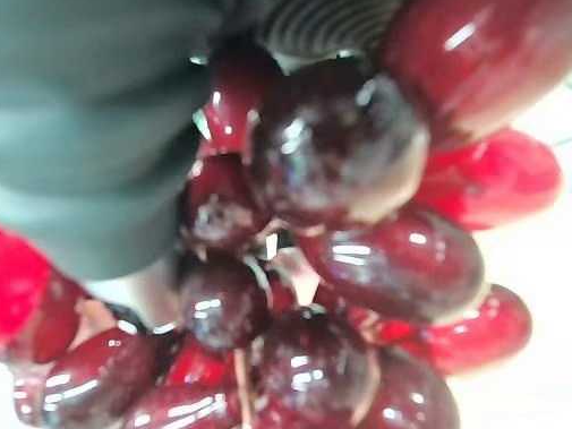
<question>From the camera's point of view, which is nearer: the spot at pixel (515, 77) or the spot at pixel (498, 142)? Use a full sentence.</question>
<answer>Weighing the spot at pixel (515, 77) against the spot at pixel (498, 142) for camera distance, the nearer is the spot at pixel (515, 77).</answer>
<question>From the camera's point of view, which is nearer: the spot at pixel (310, 206) or the spot at pixel (549, 403)? Use a full sentence.</question>
<answer>Weighing the spot at pixel (310, 206) against the spot at pixel (549, 403) for camera distance, the nearer is the spot at pixel (310, 206).</answer>
<question>From the camera's point of view, which is nearer: the spot at pixel (361, 185) or the spot at pixel (517, 419)? Use a full sentence.</question>
<answer>Weighing the spot at pixel (361, 185) against the spot at pixel (517, 419) for camera distance, the nearer is the spot at pixel (361, 185).</answer>
<question>Find the distance between the spot at pixel (252, 233) and the camera. Use a full sentence.</question>
<answer>The estimated depth of the spot at pixel (252, 233) from the camera is 76mm.</answer>
<question>Straight-line distance, the spot at pixel (517, 419) to the spot at pixel (549, 403)? Use a full sentence.</question>
<answer>The 3D distance between the spot at pixel (517, 419) and the spot at pixel (549, 403) comes to 30mm.</answer>
<question>Quick check: how far is the spot at pixel (515, 77) from the spot at pixel (361, 185)? Use a full sentence.</question>
<answer>The distance of the spot at pixel (515, 77) from the spot at pixel (361, 185) is about 25mm.</answer>
<question>I want to know how far the spot at pixel (310, 206) is from the spot at pixel (252, 233). Use a full sentence.</question>
<answer>Between the spot at pixel (310, 206) and the spot at pixel (252, 233), the distance is 19mm.</answer>
